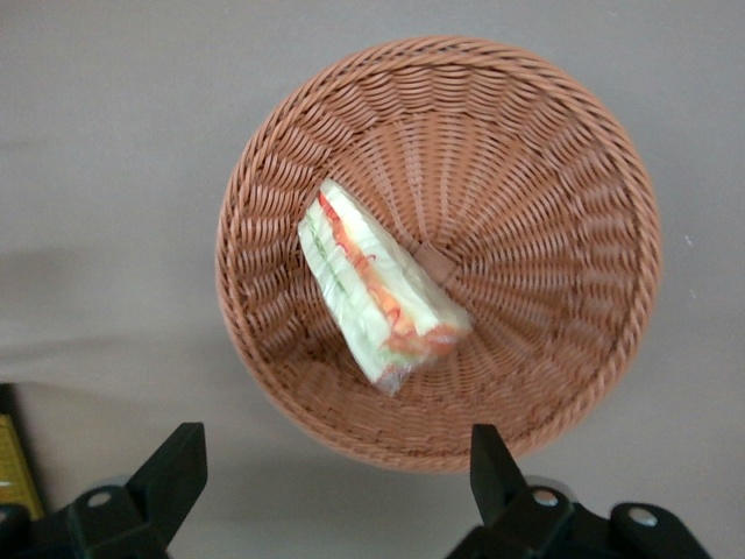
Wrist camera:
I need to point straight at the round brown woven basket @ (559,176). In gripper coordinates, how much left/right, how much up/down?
0.141 metres to the right and 0.102 metres up

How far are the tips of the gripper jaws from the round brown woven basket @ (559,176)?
around 0.243 metres

